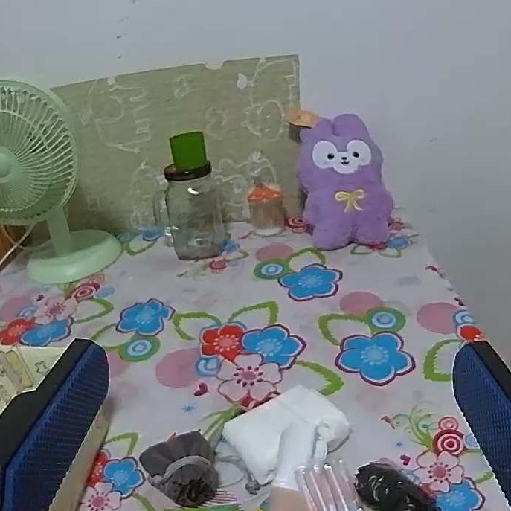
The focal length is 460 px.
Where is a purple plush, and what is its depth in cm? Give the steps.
Position in the image: (339, 167)
Endpoints: (303, 188), (381, 175)
Size in the image = √((381 - 303)² + (188 - 175)²) = 79 px
Physical size ≈ 12.2 cm
Distance from the camera = focal length × physical size / size in the image = 460 × 12.2 / 79 = 71.0 cm
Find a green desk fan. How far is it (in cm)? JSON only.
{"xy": [13, 161], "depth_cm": 53.2}
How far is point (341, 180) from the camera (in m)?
0.677
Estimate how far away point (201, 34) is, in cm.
70.1
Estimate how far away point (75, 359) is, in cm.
9.8
